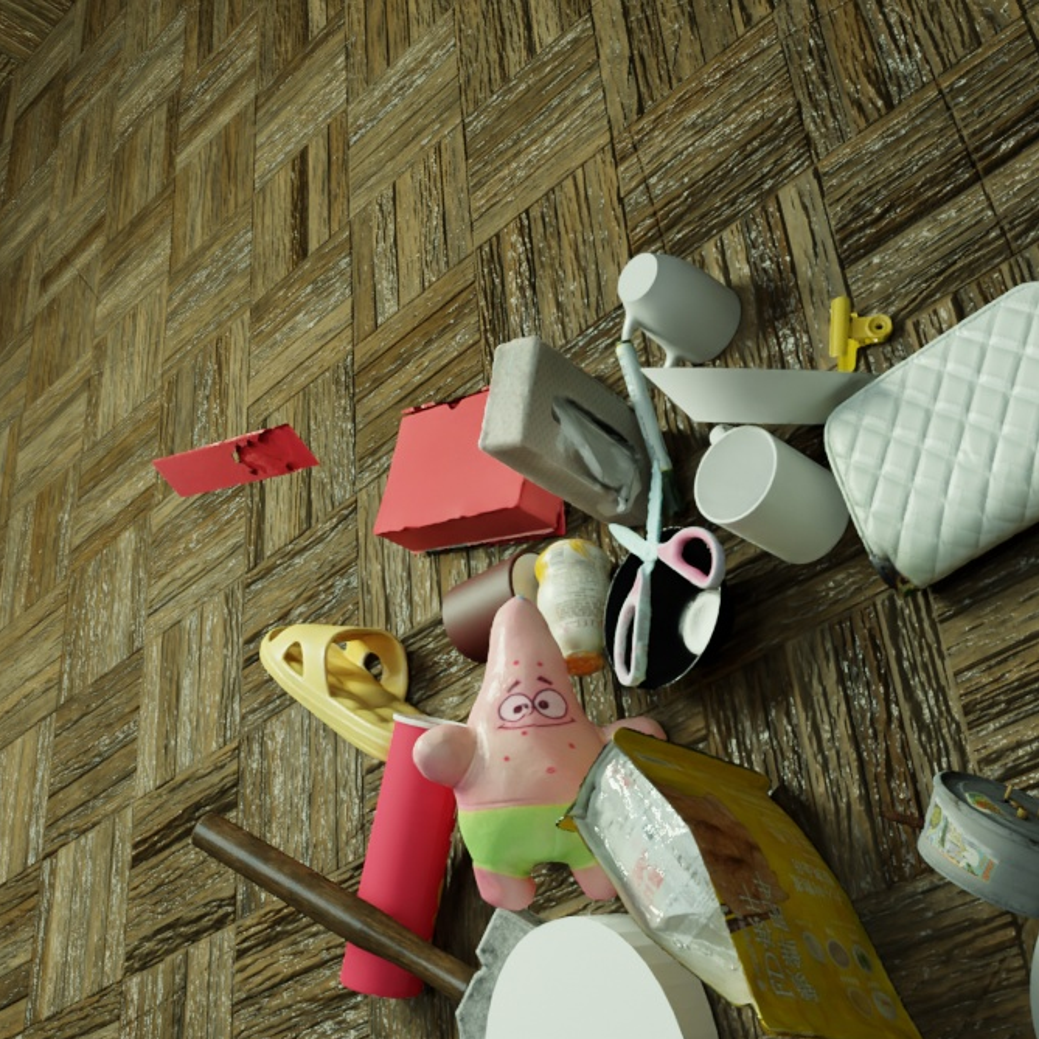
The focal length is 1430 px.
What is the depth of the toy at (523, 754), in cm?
106.8
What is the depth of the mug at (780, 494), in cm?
104.1
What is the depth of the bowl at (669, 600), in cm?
107.5
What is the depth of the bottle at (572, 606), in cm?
115.3
